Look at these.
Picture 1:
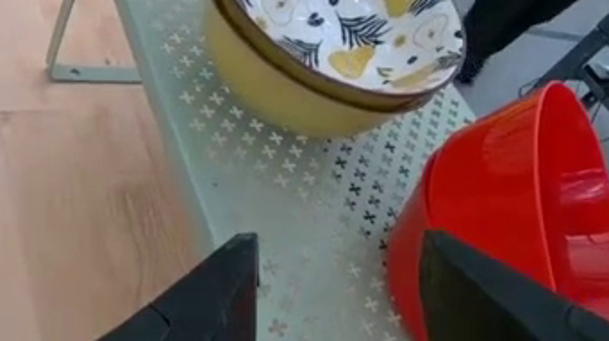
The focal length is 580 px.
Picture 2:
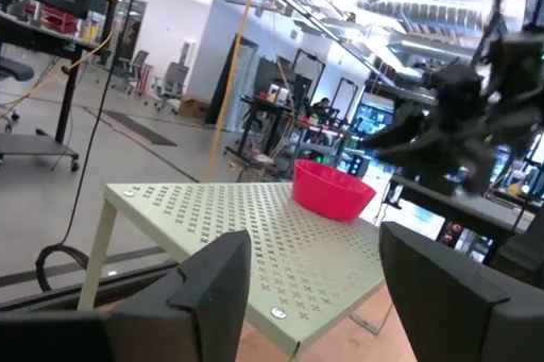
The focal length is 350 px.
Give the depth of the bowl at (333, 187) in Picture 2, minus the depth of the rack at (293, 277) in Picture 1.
19.1 centimetres.
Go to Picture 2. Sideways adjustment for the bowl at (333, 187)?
5.4 centimetres to the right.
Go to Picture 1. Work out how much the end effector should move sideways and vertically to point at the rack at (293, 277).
0.5 centimetres to the left and 7.1 centimetres down.
